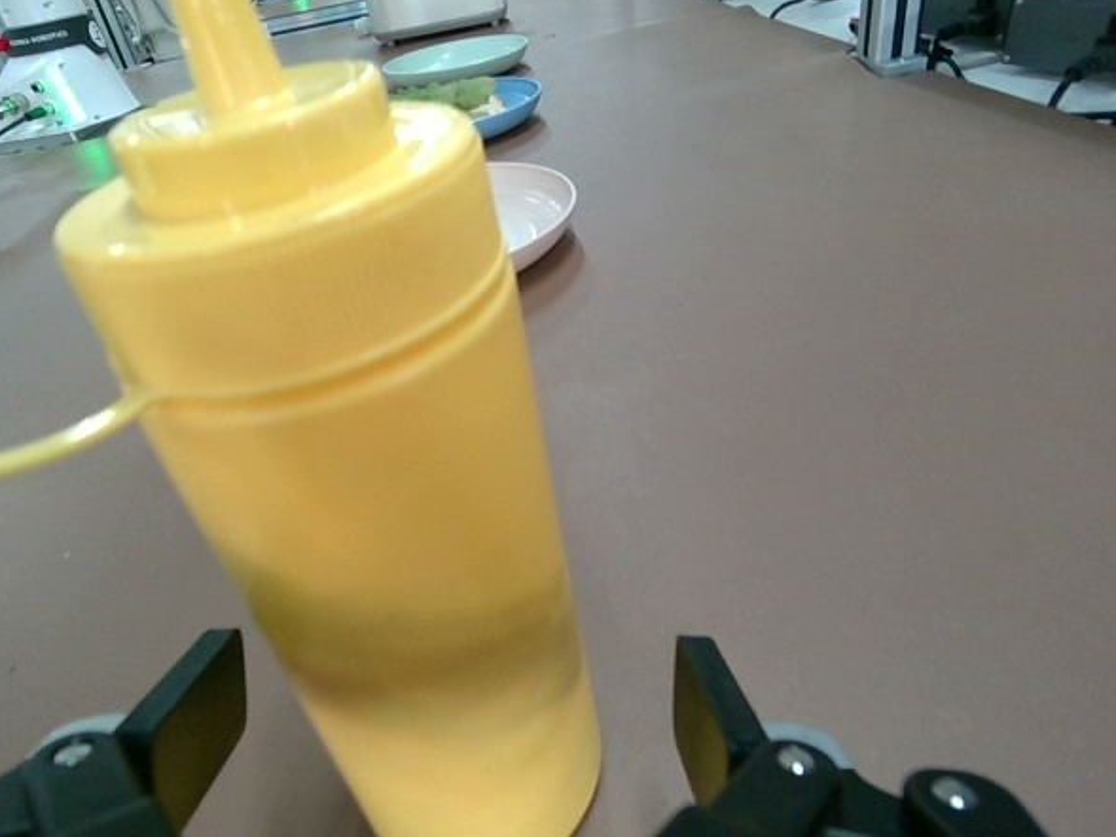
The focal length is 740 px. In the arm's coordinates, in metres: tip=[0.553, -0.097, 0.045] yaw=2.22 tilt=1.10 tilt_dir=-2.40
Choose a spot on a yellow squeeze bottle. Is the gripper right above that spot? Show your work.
Yellow squeeze bottle: pixel (288, 269)
Going straight down, the gripper lands at: (465, 652)
Error right in the image ≈ 0.004 m
Error up in the image ≈ -0.026 m, ignoring height (the point only appears above the landing spot because of the viewpoint)
Image right, in the arm's axes = (cos(yaw), sin(yaw)) = (cos(2.22), sin(2.22)) = (-0.605, 0.797)
Image up, in the arm's axes = (-sin(yaw), cos(yaw)) = (-0.797, -0.605)
Move = error right × image right + error up × image up = 0.004 × (-0.605, 0.797) + (-0.026) × (-0.797, -0.605) = (0.018, 0.019) m
Goal = tip + move = (0.553, -0.097) + (0.018, 0.019) = (0.571, -0.078) m
Length of the move = √(0.018² + 0.019²) = 0.026 m
Lined up (within 0.02 m)? 0.026 ≥ 0.02, so no
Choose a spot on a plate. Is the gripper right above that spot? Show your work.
Plate: pixel (533, 194)
Going straight down, the gripper lands at: (465, 652)
Error right in the image ≈ 0.022 m
Error up in the image ≈ 0.400 m
Image right, in the arm's axes = (cos(yaw), sin(yaw)) = (cos(2.22), sin(2.22)) = (-0.605, 0.797)
Image up, in the arm's axes = (-sin(yaw), cos(yaw)) = (-0.797, -0.605)
Move = error right × image right + error up × image up = 0.022 × (-0.605, 0.797) + 0.400 × (-0.797, -0.605) = (-0.332, -0.224) m
Goal = tip + move = (0.553, -0.097) + (-0.332, -0.224) = (0.221, -0.321) m
Length of the move = √((-0.332)² + (-0.224)²) = 0.400 m
Lined up (within 0.02 m)? 0.400 ≥ 0.02, so no
